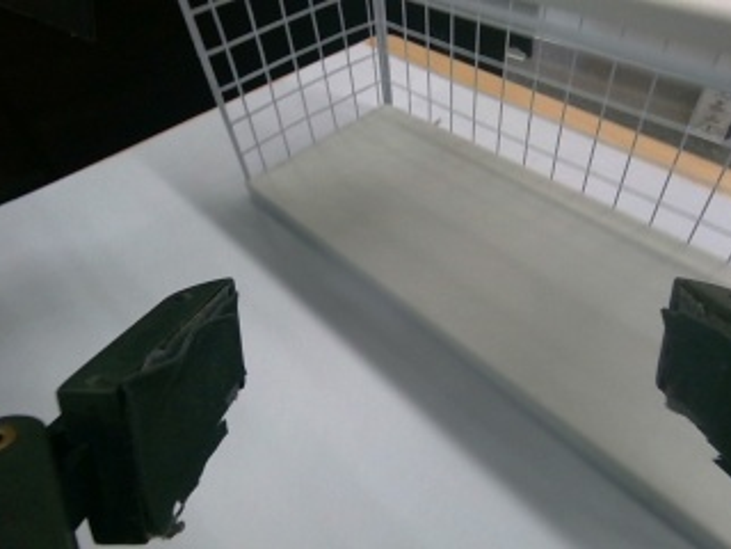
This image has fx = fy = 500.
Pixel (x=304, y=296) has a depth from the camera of 33 centimetres.
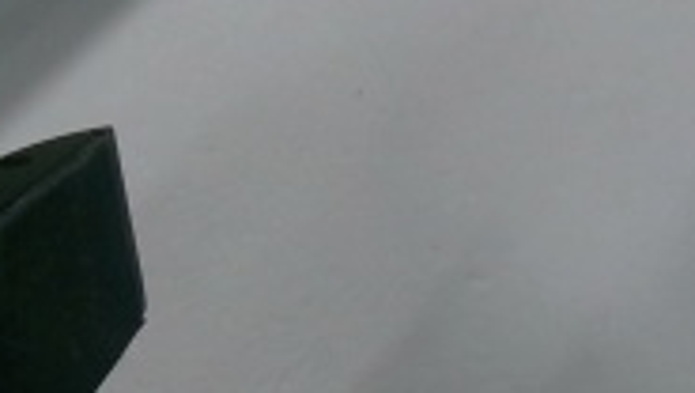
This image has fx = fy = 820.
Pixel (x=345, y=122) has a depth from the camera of 16 centimetres.
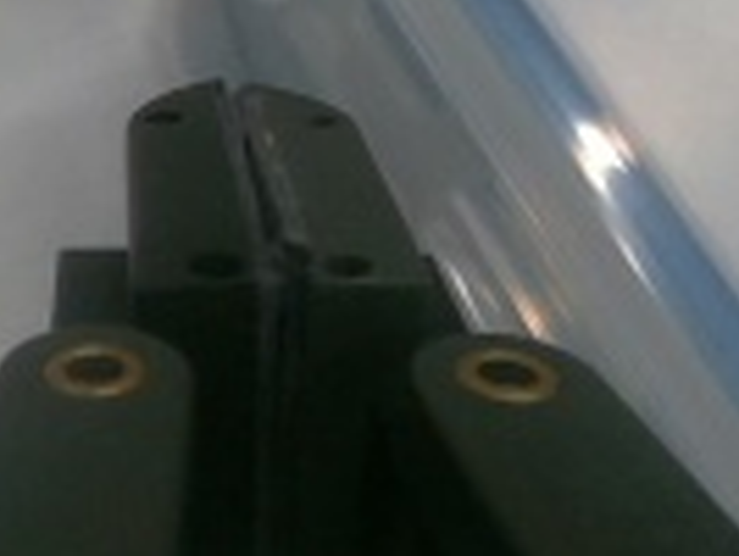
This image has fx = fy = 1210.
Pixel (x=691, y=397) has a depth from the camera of 9 centimetres.
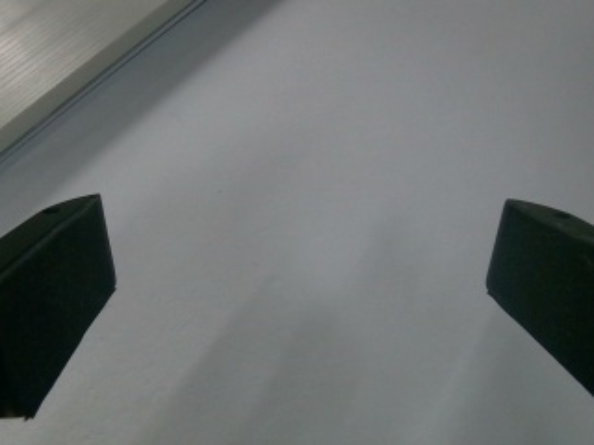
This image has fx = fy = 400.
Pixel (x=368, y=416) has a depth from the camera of 12 centimetres.
